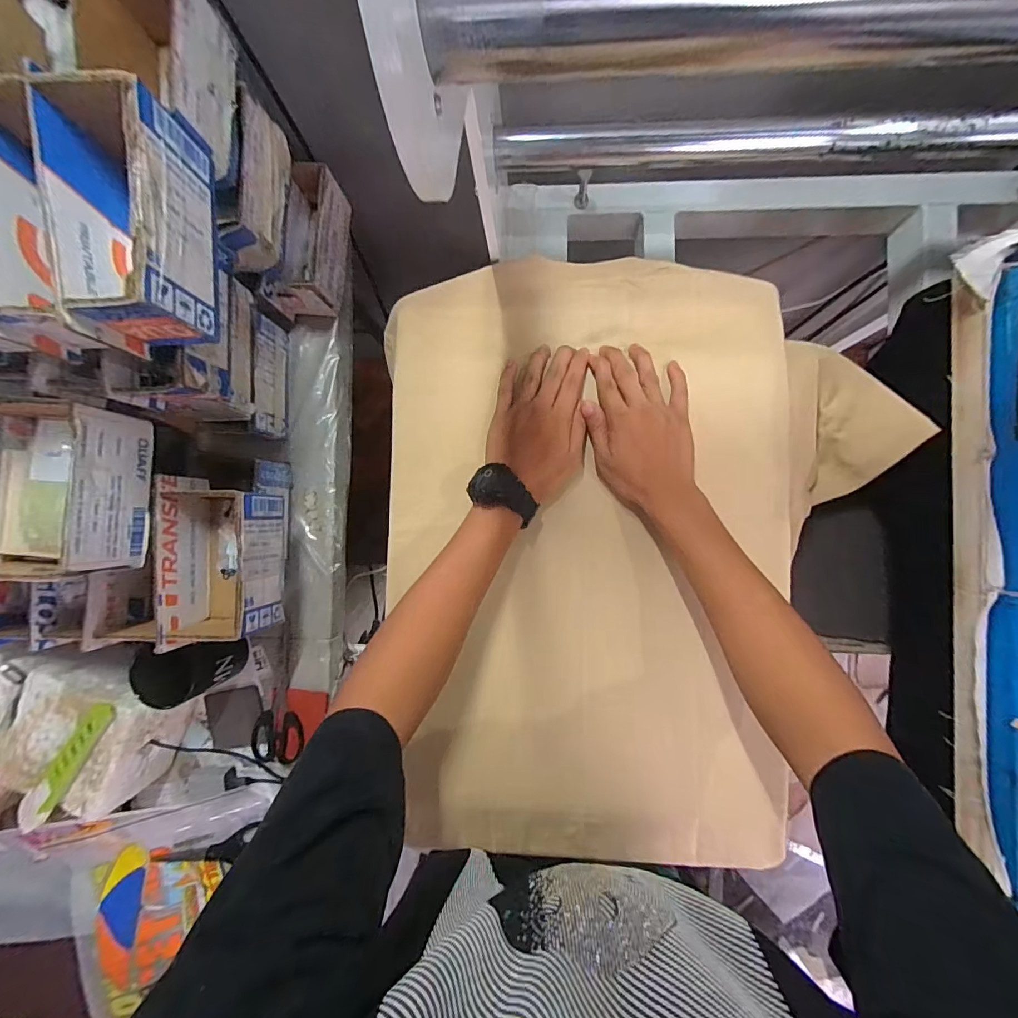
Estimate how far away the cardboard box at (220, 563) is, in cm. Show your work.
Edges: (164, 475), (164, 650)
Real span ≈ 19.7 cm
Apparent span = 650 − 475 = 175 px
Focal length ≈ 440 px
Distance = focal length × real span ÷ apparent span = 440 × 19.7 ÷ 175 = 49.5 cm
